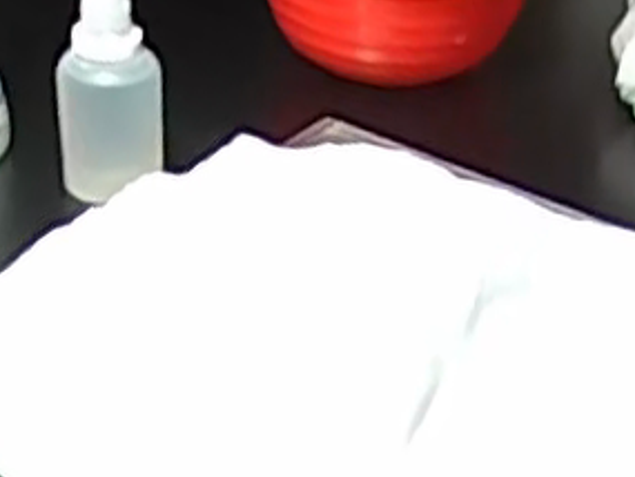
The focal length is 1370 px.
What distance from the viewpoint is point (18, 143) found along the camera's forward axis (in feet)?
1.478

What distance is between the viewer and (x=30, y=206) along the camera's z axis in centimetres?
45.3

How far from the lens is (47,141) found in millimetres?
437

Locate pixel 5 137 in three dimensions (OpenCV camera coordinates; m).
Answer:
(-0.100, -0.032, 0.447)

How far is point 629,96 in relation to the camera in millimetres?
493

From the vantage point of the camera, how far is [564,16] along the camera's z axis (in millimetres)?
507

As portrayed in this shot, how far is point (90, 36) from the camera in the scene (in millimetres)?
407

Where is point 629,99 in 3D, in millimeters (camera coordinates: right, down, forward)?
(112, -50, 494)

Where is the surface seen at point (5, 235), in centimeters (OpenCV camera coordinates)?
(-10.5, -0.1, 46.7)

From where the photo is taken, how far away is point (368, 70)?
1.618 feet

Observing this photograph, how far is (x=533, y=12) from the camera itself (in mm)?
490

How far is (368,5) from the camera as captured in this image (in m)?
0.467
